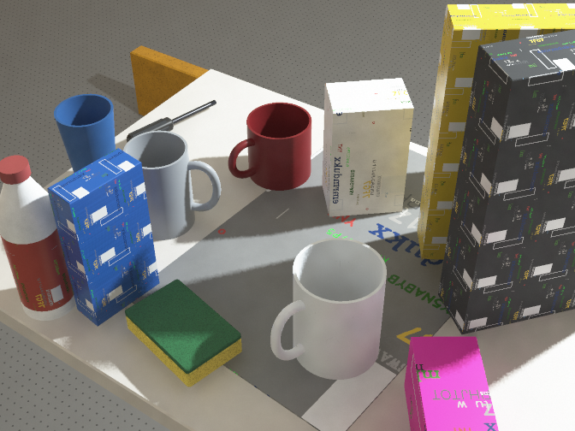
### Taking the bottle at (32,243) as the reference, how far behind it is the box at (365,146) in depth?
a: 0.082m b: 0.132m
b: 0.132m

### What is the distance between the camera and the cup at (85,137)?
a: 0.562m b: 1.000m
b: 1.000m

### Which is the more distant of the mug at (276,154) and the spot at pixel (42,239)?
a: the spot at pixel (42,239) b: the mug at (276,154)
b: the mug at (276,154)

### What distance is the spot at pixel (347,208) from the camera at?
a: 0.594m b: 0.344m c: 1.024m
c: 1.024m

